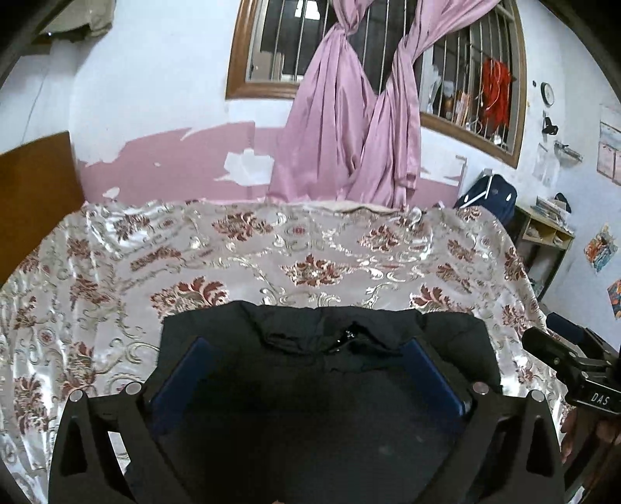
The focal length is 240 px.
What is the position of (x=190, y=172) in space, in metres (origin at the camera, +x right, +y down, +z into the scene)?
(-0.535, -0.446, 0.947)

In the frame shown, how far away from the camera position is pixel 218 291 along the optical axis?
42.1 centimetres

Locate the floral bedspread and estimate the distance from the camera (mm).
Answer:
[271, 248], 639 mm

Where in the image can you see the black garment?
(318, 391)

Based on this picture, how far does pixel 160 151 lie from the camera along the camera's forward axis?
862 mm

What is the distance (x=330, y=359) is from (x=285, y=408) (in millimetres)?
89

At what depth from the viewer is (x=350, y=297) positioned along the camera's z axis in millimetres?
448

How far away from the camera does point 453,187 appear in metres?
1.10

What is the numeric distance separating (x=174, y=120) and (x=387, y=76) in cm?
99.6

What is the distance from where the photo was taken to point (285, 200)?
1.03m

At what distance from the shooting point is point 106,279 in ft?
1.62

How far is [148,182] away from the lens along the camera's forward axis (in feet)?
3.05

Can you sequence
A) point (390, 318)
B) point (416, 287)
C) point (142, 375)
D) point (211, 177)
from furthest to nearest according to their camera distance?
point (211, 177) > point (416, 287) > point (390, 318) > point (142, 375)

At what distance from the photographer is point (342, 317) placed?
0.30 m

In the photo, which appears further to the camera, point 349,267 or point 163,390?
point 349,267

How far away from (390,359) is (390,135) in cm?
95.9

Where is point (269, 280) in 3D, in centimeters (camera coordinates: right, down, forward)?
(-7.7, 2.2, 49.0)

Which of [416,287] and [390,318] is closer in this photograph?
[390,318]

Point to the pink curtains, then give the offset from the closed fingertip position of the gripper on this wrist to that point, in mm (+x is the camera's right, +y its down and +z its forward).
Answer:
[349, 128], offset (172, -616, 722)

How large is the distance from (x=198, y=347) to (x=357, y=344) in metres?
0.23
